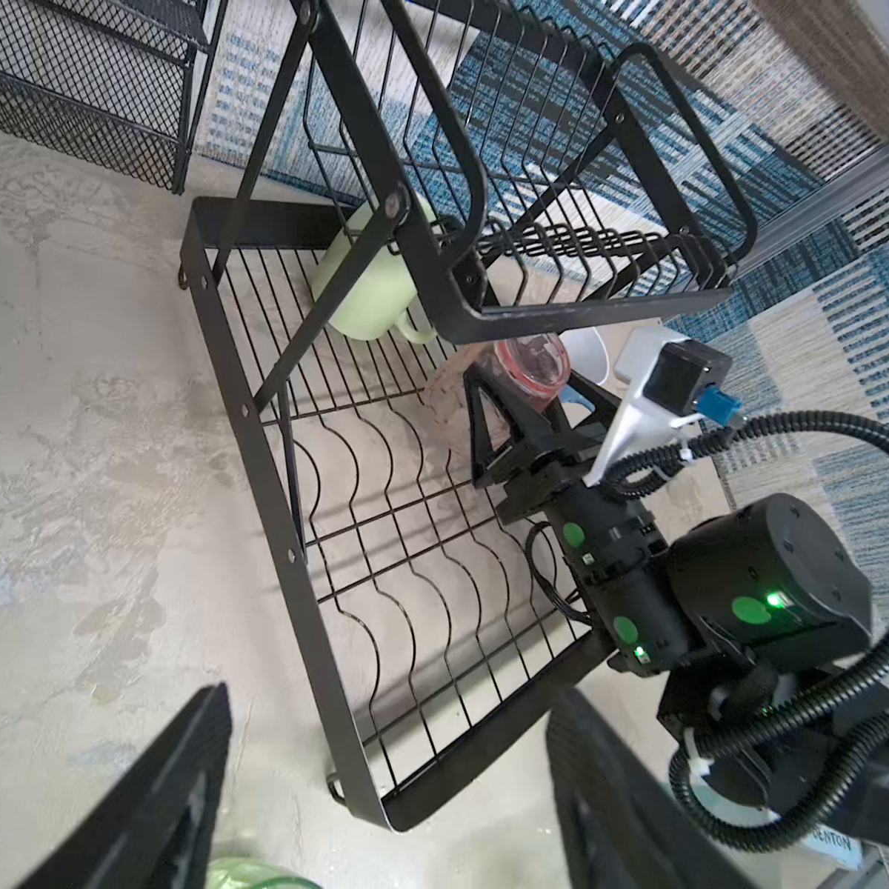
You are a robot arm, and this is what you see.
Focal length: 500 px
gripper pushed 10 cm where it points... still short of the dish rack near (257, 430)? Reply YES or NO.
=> YES.
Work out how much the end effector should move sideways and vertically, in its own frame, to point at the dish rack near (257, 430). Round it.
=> The alignment correction needed for the dish rack near (257, 430) in the end effector's frame is 9 cm to the left and 6 cm down.
